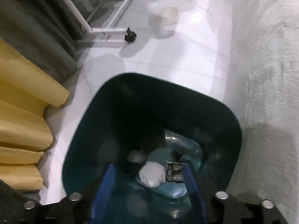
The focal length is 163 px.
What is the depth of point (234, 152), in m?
0.187
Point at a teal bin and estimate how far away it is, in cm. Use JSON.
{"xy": [106, 113], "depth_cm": 27.5}
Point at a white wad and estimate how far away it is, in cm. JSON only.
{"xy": [152, 173], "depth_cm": 42.6}
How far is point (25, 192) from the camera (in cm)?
48.7
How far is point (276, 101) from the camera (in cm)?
10.7
